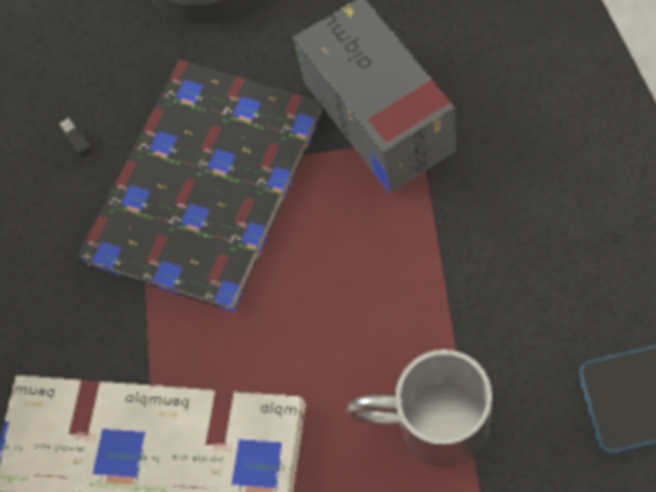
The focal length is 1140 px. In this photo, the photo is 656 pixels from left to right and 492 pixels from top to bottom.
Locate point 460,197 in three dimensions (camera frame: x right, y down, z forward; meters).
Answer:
(0.108, -0.040, 0.926)

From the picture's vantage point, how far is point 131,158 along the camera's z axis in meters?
0.956

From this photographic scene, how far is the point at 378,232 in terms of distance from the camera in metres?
0.921

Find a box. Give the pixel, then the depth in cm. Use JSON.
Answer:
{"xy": [376, 94], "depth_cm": 88.6}

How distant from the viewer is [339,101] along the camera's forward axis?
0.902 meters

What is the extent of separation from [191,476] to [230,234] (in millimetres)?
191

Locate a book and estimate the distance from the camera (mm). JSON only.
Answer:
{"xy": [202, 186], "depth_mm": 938}

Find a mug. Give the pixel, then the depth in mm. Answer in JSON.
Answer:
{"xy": [436, 408], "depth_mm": 855}

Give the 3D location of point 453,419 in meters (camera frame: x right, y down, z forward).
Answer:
(0.094, 0.130, 0.850)

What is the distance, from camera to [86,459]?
2.804ft

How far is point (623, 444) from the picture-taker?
2.704ft

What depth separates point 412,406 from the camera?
85.8 cm

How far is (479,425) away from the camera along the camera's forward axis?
2.534 feet

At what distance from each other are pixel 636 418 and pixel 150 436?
0.356 meters

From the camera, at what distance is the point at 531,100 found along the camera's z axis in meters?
0.954
